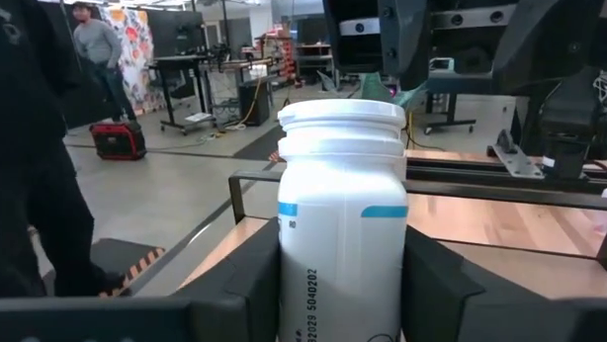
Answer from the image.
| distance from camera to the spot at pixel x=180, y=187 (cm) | 264 |
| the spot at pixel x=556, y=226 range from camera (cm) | 44 |
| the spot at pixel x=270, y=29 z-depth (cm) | 474 |
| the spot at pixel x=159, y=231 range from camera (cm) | 204 |
